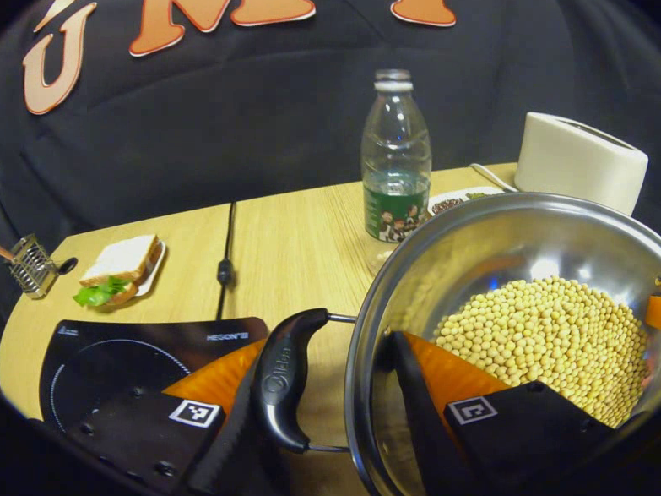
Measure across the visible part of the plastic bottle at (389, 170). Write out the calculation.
Actual span ≈ 5.8 cm
Edge pixels: (361, 172), (430, 169)
Span in the image = √((430 - 361)² + (172 - 169)²) = 69 px
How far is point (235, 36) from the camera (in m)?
0.323
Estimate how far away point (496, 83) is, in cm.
43.4
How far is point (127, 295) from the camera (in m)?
0.250
